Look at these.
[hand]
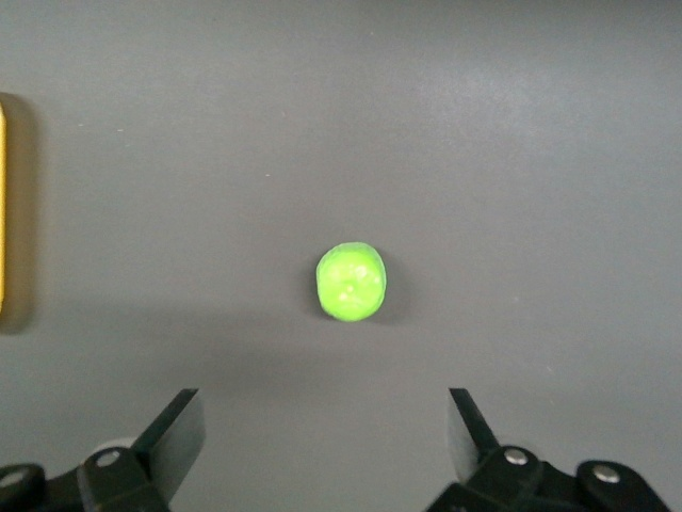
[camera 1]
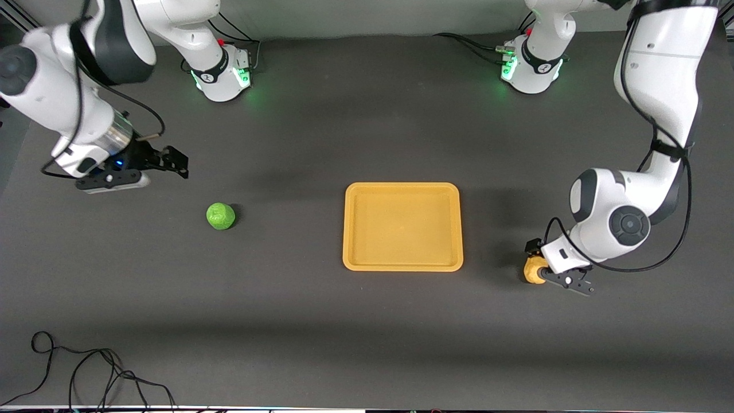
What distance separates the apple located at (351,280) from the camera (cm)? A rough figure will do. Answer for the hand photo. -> 38 cm, roughly.
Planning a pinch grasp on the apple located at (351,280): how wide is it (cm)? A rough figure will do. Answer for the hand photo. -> roughly 7 cm
